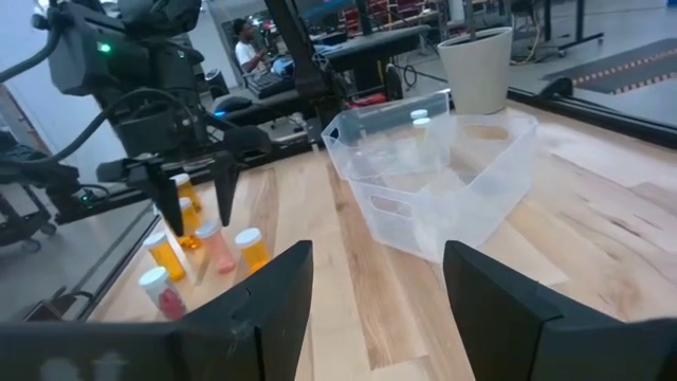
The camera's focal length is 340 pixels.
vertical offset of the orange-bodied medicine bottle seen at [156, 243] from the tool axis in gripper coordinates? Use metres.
0.155 meters down

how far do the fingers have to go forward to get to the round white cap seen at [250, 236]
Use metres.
around 0.224 meters

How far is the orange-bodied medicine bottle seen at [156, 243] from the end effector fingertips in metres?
around 0.401 meters

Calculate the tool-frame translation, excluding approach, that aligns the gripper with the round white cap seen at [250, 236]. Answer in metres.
0.108 meters left and 0.116 meters down

